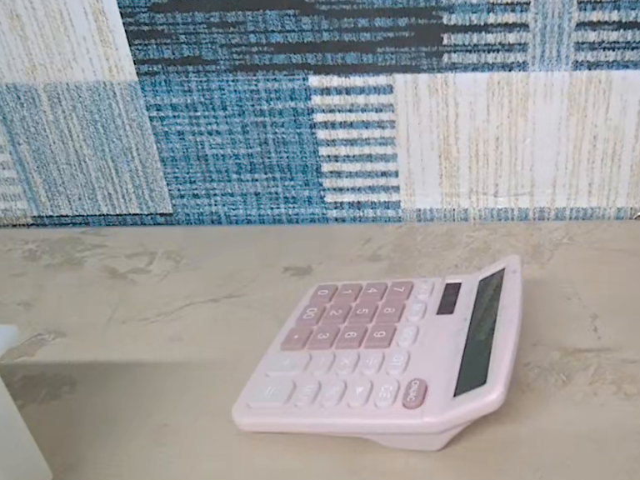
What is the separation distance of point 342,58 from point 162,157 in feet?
0.591

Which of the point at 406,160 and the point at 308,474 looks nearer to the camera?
the point at 308,474

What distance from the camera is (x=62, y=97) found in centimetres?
54.0

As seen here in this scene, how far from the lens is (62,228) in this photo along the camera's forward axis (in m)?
0.589

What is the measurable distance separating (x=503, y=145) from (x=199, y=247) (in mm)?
256

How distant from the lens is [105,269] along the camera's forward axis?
47.0 cm

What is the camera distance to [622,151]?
0.432 metres

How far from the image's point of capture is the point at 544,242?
1.337 feet

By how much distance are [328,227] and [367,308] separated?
0.485 feet

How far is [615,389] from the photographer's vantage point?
0.275 m

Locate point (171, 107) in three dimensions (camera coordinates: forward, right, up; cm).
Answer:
(51.9, -11.5, 10.0)

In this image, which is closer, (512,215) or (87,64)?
(512,215)

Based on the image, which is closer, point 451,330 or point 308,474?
point 308,474

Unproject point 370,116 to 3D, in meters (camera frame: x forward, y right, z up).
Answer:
(0.479, 0.046, 0.095)

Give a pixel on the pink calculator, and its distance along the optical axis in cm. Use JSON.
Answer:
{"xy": [385, 357], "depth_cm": 29.4}

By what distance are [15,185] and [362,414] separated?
1.451ft

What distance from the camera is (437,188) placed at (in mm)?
487

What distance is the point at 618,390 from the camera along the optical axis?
0.274 metres
